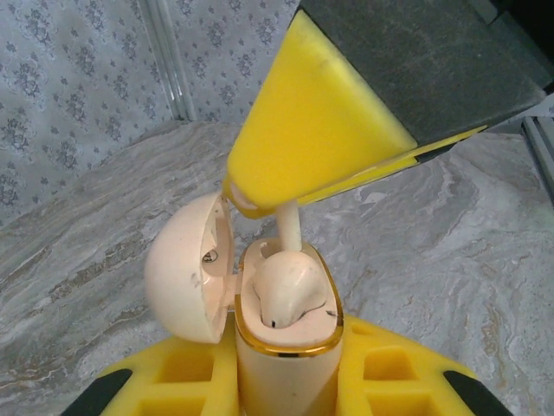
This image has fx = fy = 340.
Operator: Scanning the photo from left to right, which object comes up first: the lid or the pale beige earbud seen at (289, 279)?
A) the lid B) the pale beige earbud
Robot: A
Operator: Passing an item from the spot of the lid to the spot of the pale beige earbud seen at (289, 279), which image direction does it move: right or left?
A) right B) left
Robot: A
